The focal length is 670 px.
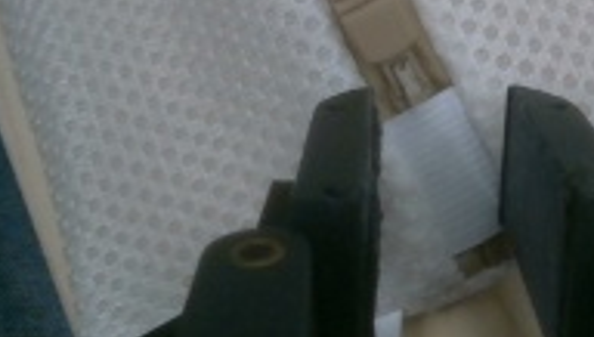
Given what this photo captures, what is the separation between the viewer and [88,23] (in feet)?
0.408

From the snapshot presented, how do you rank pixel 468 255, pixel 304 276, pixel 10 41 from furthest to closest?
pixel 10 41
pixel 468 255
pixel 304 276

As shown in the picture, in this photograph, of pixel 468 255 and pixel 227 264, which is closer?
pixel 227 264

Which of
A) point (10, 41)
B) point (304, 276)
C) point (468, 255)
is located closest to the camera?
point (304, 276)

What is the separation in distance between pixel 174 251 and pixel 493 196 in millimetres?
49

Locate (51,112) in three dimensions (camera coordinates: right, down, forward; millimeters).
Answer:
(-44, -10, 126)

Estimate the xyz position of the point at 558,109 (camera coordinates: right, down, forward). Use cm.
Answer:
(3.4, -0.8, 8.5)

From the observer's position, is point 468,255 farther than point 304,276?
Yes

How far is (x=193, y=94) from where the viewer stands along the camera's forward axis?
112 mm

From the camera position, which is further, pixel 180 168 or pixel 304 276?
pixel 180 168

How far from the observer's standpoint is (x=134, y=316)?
109mm

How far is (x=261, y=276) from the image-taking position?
66 millimetres

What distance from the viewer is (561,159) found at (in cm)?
7.3

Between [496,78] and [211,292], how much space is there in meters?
0.060

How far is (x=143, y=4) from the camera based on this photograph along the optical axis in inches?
4.76

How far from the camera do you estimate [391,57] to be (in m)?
0.108

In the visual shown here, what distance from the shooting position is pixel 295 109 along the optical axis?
10.6 centimetres

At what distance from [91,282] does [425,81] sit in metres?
0.062

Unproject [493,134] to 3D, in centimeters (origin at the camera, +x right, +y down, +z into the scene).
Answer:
(3.0, -0.5, 10.0)

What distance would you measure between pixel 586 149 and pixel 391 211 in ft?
0.112

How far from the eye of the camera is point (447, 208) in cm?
10.0

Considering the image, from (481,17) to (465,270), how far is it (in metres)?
0.040
